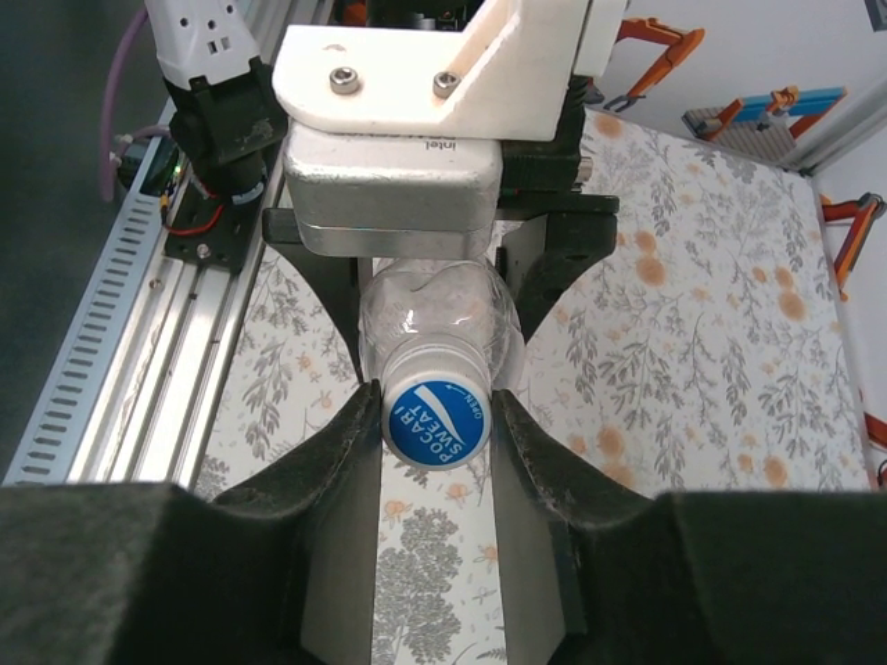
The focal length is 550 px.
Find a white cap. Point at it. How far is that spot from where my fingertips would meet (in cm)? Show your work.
Where the fingertips would meet: pixel (439, 400), depth ≈ 14.9 cm
White cap: pixel (435, 374), depth ≈ 13.6 cm
Forward = object depth - fingertip depth = 13.6 - 14.9 = -1.3 cm
Right of the fingertips ≈ -0.1 cm
Down from the fingertips ≈ -0.8 cm
Distance = sqrt(forward^2 + right^2 + down^2) = sqrt((-1.3)^2 + (-0.1)^2 + (-0.8)^2) = 1.5 cm
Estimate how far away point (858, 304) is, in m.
0.724
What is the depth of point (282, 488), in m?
0.080
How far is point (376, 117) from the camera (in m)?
0.103
